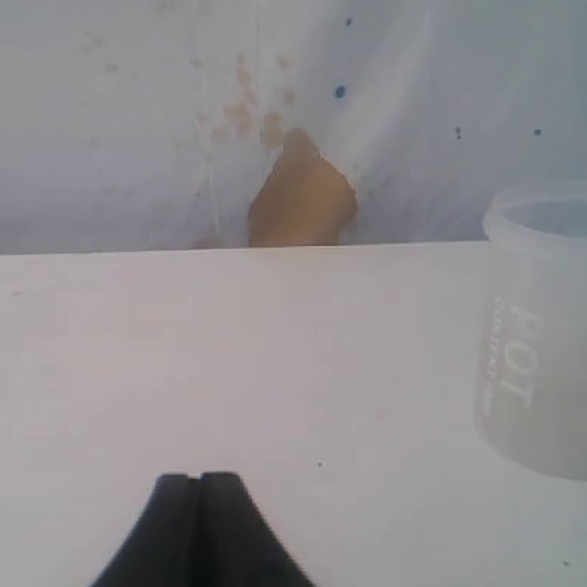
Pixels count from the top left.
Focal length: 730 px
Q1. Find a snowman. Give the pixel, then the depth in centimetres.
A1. I can't find the snowman in this picture.

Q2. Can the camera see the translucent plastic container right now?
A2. yep

